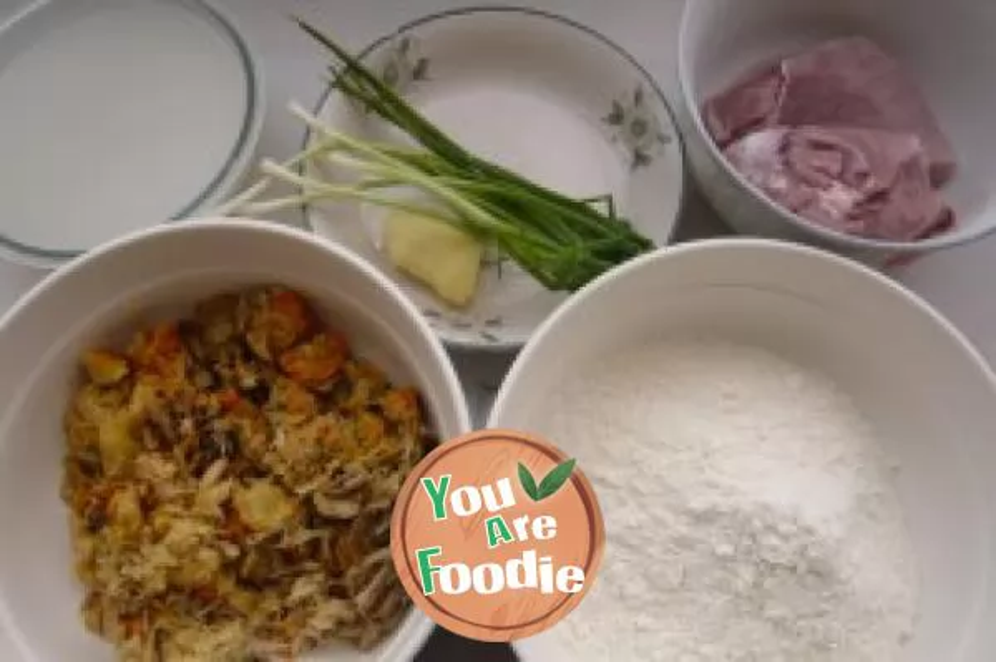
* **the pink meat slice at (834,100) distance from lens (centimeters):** 70
